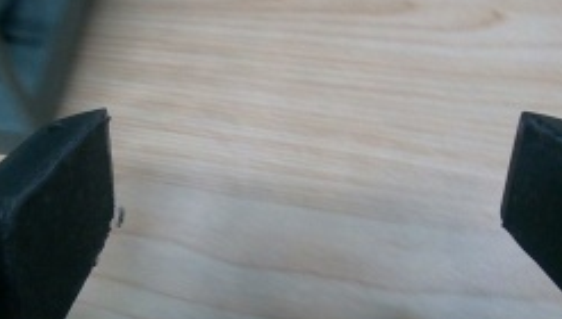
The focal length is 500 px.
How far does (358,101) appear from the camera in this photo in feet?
0.537

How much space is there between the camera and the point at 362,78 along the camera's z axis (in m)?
0.169

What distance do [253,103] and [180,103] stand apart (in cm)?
2.4

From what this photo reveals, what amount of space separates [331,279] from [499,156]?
6.6 centimetres

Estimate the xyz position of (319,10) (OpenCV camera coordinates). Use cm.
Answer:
(1.5, -5.8, 18.8)

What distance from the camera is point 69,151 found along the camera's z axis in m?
0.076

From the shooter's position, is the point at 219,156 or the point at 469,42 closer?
the point at 219,156

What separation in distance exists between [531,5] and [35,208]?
0.194m

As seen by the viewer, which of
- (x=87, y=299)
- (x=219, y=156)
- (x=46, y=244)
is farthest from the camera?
(x=219, y=156)

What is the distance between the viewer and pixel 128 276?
12.9 cm

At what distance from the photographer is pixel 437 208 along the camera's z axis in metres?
0.143

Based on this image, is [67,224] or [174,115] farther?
[174,115]

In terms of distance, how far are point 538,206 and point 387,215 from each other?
56 mm

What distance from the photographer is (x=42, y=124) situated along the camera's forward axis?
141 mm

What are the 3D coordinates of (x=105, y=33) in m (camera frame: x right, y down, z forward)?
(-0.065, -0.047, 0.177)

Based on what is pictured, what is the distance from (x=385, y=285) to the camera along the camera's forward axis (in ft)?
0.429

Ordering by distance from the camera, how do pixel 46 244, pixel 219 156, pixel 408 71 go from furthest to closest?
pixel 408 71 > pixel 219 156 > pixel 46 244

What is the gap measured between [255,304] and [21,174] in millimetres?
74

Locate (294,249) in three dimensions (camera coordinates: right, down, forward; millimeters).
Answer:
(3, 24, 135)

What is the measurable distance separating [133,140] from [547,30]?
15.5 cm

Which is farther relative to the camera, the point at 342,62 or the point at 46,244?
the point at 342,62

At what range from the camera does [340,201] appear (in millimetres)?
143

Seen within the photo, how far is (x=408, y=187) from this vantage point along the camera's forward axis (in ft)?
0.481
